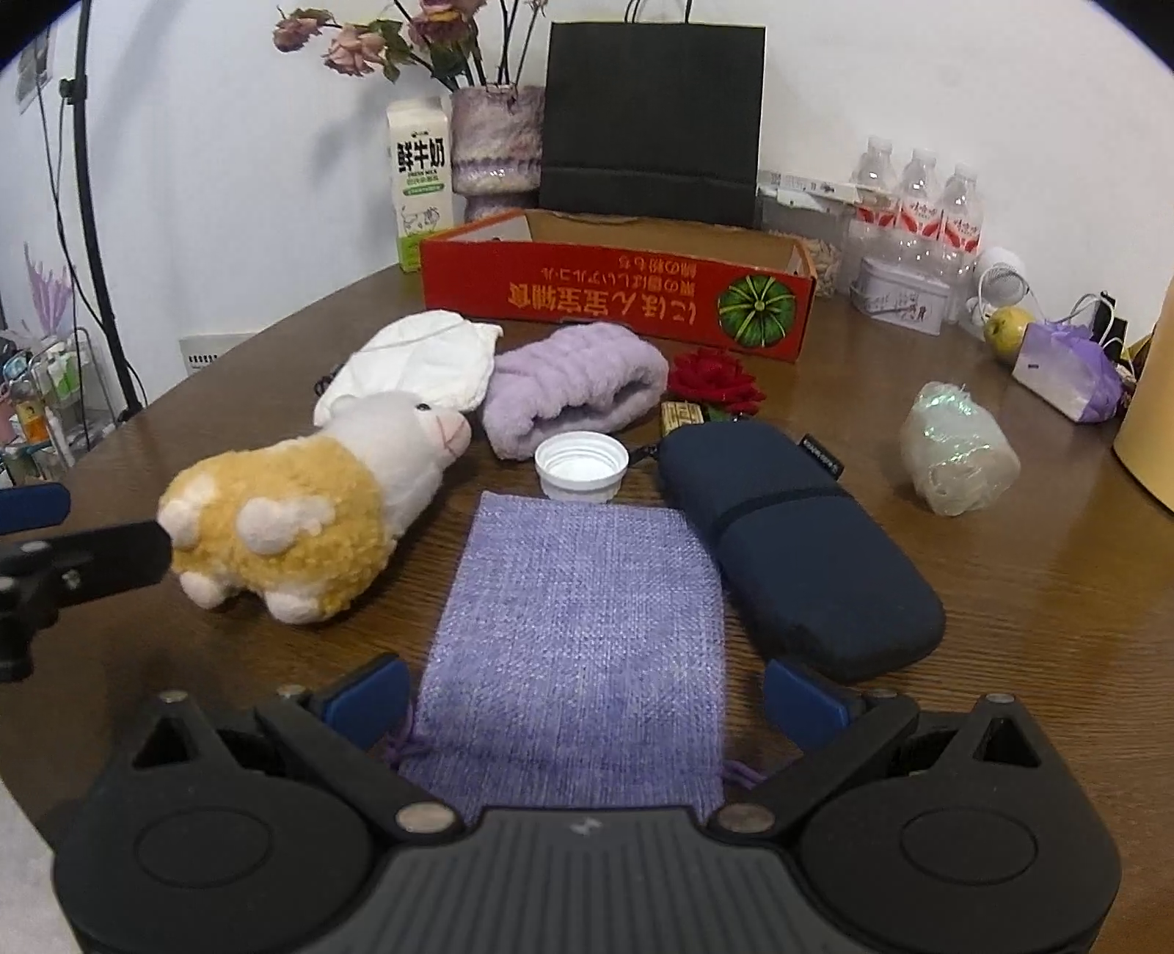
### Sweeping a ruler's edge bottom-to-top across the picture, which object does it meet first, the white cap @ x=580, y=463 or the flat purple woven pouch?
the flat purple woven pouch

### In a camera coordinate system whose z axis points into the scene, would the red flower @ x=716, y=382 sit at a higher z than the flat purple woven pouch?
yes

